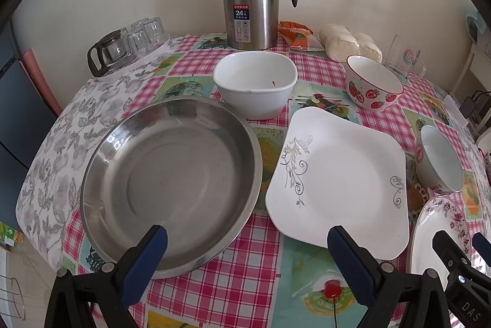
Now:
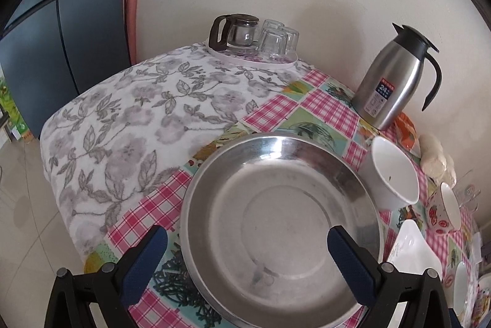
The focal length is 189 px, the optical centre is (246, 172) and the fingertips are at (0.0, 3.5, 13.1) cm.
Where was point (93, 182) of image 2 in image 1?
[50, 223]
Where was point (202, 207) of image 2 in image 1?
[95, 198]
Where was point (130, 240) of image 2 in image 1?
[73, 244]
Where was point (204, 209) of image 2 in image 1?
[97, 199]
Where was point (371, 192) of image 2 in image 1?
[233, 107]
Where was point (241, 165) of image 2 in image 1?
[116, 154]
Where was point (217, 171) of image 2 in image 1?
[99, 169]
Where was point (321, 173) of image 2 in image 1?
[185, 119]
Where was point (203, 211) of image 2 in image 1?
[96, 200]
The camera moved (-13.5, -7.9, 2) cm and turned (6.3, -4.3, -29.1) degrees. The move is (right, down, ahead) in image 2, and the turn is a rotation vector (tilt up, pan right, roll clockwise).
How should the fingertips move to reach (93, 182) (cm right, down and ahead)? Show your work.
Same point in image 1: (50, 223)
Lens distortion: too large to triangulate
Estimated depth ≈ 18.9 cm
Right of the camera ≈ -20.1 cm
Down from the camera ≈ 1.3 cm
Offset = (right, down, depth) − fingertips = (-20.1, 1.3, 18.9) − (0.0, 3.5, 13.1) = (-20.1, -2.2, 5.8) cm
Between the fingers? no
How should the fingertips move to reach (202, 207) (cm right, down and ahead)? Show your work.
Same point in image 1: (95, 198)
Lens distortion: too large to triangulate
Estimated depth ≈ 18.5 cm
Right of the camera = (x − centre x) × depth / focal length = (202 − 246) × 18.5 / 189 = -4.3 cm
Down from the camera = (y − centre y) × depth / focal length = (207 − 172) × 18.5 / 189 = 3.4 cm
Offset = (right, down, depth) − fingertips = (-4.3, 3.4, 18.5) − (0.0, 3.5, 13.1) = (-4.3, -0.1, 5.4) cm
Between the fingers? no
